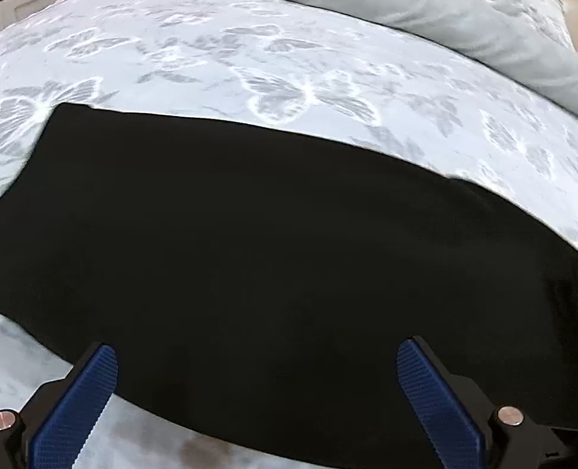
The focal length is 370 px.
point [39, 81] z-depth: 32 centimetres
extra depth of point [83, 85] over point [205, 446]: 18 centimetres
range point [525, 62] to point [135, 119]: 83 centimetres
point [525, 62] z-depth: 65 centimetres
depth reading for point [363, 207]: 23 centimetres
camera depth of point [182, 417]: 14 centimetres
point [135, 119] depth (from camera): 24 centimetres
